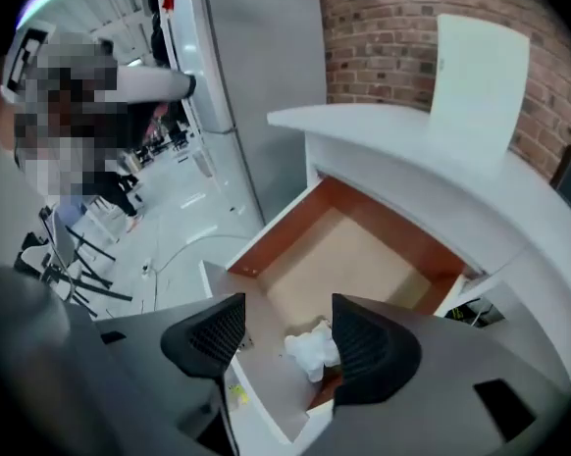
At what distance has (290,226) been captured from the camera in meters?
0.31

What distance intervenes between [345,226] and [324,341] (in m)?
0.23

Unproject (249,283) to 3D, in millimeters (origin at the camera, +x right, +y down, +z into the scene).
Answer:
(-80, 125, 319)

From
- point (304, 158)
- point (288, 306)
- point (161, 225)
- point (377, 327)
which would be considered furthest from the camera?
point (161, 225)

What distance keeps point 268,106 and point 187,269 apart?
88.0 cm

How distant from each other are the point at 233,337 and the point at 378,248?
0.946ft

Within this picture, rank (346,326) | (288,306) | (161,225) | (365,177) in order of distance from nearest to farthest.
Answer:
(346,326) < (365,177) < (288,306) < (161,225)

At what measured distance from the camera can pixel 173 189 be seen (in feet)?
4.58

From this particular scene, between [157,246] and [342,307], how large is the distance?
1263 millimetres

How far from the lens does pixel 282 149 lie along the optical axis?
597 millimetres

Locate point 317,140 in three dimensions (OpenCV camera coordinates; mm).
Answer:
(50, -138, 210)

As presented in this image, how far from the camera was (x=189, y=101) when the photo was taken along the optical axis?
0.54 metres

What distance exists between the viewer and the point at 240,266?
0.990 ft

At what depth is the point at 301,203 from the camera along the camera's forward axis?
28.4 centimetres

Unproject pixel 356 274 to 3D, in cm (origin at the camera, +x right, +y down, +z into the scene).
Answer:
(13.8, 9.2, 26.7)

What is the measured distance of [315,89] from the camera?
49.9 cm

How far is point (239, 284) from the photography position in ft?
0.95

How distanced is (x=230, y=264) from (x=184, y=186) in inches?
59.70

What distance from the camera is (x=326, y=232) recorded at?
0.33 meters

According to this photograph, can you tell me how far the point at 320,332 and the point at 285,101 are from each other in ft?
2.36

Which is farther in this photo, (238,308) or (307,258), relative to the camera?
(307,258)

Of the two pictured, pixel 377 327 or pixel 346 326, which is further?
pixel 346 326

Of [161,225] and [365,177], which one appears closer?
[365,177]
